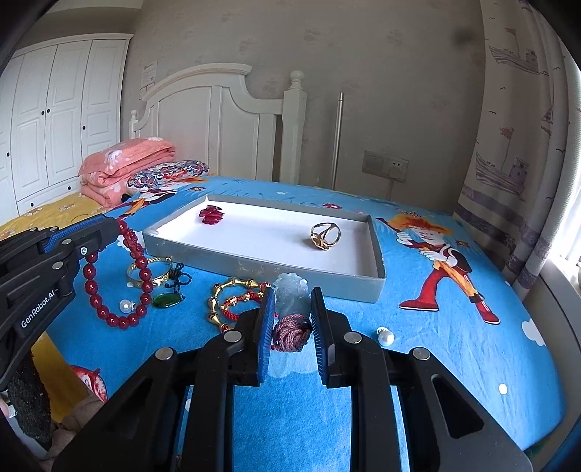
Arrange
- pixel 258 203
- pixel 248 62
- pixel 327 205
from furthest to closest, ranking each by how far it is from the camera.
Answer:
pixel 248 62 → pixel 327 205 → pixel 258 203

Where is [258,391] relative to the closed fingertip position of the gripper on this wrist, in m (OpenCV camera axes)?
(-0.025, 0.069, 0.001)

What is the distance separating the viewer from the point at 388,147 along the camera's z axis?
755 millimetres

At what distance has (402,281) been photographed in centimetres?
25.4

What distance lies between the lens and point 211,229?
333 millimetres

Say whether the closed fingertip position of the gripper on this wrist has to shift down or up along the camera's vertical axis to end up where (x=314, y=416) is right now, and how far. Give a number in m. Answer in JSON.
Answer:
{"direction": "down", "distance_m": 0.080}

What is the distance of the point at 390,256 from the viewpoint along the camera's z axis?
0.999 feet

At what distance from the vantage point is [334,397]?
0.128 m

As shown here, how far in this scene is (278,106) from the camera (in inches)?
32.37

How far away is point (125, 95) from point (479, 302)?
265.0 centimetres

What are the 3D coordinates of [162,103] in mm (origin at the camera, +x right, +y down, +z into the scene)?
(-867, -916, 1111)

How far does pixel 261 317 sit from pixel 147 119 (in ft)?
6.015

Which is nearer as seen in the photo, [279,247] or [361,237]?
[279,247]

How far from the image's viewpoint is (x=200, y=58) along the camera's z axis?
36.51 inches

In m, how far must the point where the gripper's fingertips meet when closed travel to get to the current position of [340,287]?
0.097

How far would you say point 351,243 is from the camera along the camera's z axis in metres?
0.322

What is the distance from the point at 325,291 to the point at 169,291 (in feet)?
0.541

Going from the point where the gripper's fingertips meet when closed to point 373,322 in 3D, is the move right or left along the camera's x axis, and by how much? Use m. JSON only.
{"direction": "right", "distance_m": 0.076}

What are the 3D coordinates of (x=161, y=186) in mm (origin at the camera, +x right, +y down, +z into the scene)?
(-353, -145, 519)

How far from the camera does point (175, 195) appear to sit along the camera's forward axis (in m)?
0.480

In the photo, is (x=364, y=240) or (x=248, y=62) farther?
(x=248, y=62)

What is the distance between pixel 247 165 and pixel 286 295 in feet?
3.263

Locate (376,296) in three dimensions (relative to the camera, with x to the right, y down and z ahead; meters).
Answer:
(0.085, 0.056, 0.211)

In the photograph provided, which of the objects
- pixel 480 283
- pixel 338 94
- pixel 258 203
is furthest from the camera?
pixel 338 94

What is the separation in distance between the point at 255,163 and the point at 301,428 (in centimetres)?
101.8

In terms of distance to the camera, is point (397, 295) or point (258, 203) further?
point (258, 203)

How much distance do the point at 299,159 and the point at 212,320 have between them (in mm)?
843
